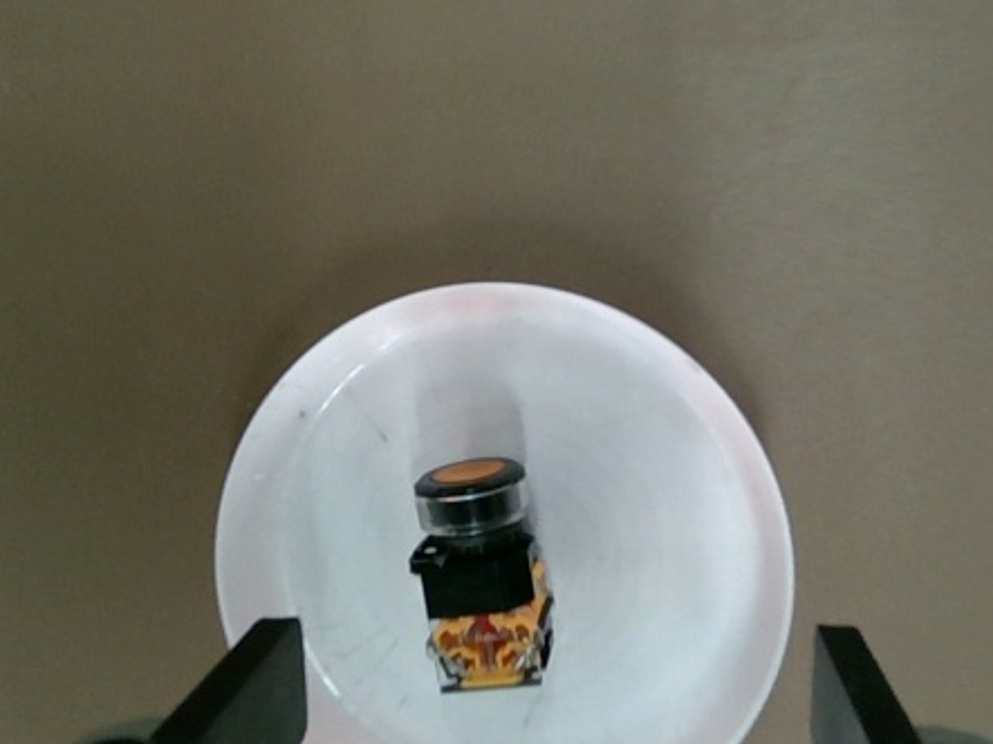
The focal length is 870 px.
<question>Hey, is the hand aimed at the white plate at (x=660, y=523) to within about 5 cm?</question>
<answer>Yes.</answer>
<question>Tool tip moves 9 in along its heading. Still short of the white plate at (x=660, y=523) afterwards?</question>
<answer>No.</answer>
